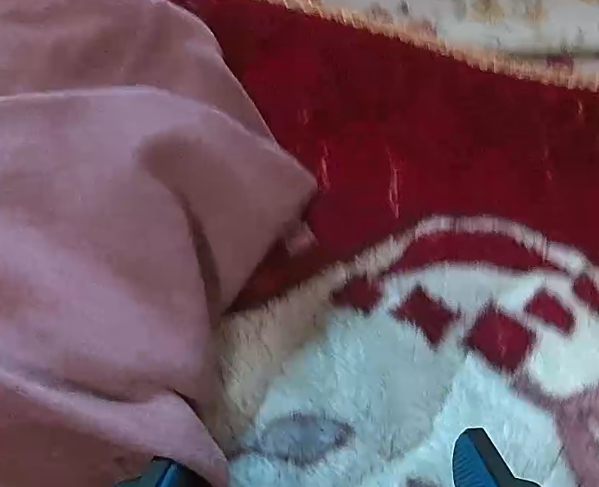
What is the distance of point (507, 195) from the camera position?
0.20 m

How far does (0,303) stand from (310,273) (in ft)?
0.34

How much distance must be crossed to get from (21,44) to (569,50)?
25.9 centimetres

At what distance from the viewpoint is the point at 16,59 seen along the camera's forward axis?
12.9 cm

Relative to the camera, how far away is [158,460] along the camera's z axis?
0.09 m

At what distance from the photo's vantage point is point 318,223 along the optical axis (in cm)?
17.2

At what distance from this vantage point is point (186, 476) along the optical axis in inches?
3.74

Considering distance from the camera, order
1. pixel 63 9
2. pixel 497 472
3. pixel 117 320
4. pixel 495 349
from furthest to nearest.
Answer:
pixel 495 349
pixel 63 9
pixel 117 320
pixel 497 472

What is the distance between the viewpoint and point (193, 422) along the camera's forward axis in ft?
0.33

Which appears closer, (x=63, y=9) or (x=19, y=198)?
(x=19, y=198)

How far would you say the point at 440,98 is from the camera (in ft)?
0.65

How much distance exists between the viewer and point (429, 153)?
0.632 feet

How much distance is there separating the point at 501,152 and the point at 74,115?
0.587ft

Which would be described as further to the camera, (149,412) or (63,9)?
(63,9)

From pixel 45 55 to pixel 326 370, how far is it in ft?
0.47

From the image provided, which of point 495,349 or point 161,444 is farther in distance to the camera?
point 495,349

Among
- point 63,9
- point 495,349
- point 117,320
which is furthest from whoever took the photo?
point 495,349

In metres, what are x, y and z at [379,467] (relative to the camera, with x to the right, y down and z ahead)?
(0.023, 0.064, 0.121)

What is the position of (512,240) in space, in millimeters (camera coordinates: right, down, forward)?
(92, -3, 186)

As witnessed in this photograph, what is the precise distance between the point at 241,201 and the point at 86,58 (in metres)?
0.07

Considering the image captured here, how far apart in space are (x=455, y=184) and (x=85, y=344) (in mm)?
158

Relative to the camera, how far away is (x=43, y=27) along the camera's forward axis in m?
0.13

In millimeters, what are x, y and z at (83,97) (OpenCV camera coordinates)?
(-65, -46, 125)
